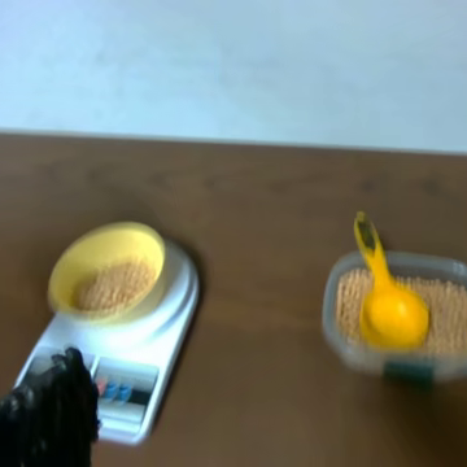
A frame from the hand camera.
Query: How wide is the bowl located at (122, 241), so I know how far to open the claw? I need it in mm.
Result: 110 mm
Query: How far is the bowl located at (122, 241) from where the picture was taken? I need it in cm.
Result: 47.9 cm
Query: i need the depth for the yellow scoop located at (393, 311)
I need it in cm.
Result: 40.9 cm
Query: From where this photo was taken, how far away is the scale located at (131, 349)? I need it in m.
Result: 0.444 m
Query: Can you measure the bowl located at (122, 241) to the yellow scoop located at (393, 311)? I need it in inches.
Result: 12.1 in
